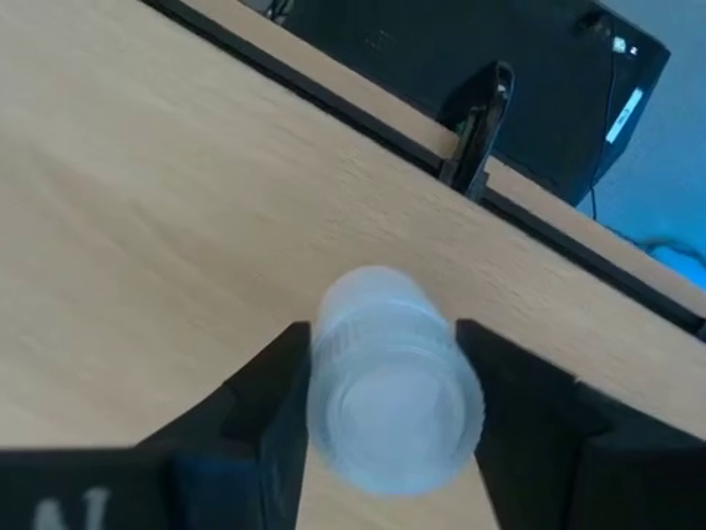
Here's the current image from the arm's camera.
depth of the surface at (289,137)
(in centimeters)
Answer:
Maybe 12.5cm.
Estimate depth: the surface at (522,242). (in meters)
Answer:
The camera is 0.133m from the surface at (522,242).
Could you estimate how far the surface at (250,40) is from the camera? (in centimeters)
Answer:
The camera is 24.5cm from the surface at (250,40).
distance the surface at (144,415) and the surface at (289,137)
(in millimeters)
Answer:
It's about 91mm.
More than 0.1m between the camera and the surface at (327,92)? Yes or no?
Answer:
yes
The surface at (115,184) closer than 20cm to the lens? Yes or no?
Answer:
yes
